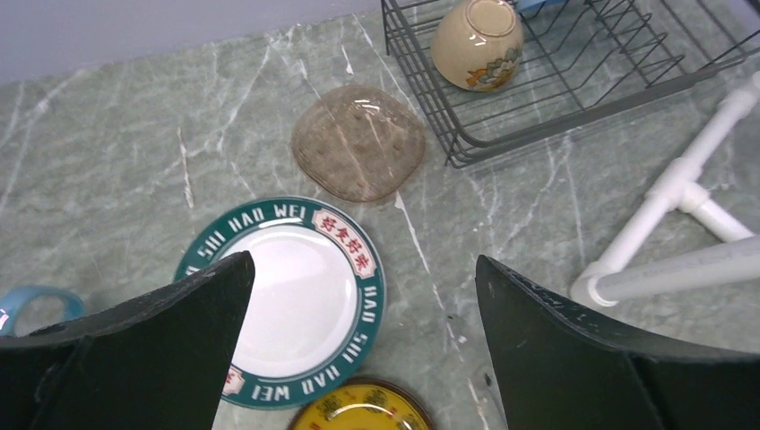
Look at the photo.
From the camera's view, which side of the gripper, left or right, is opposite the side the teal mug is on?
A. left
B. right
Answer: B.
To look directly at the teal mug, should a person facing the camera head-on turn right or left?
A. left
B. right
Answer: B.
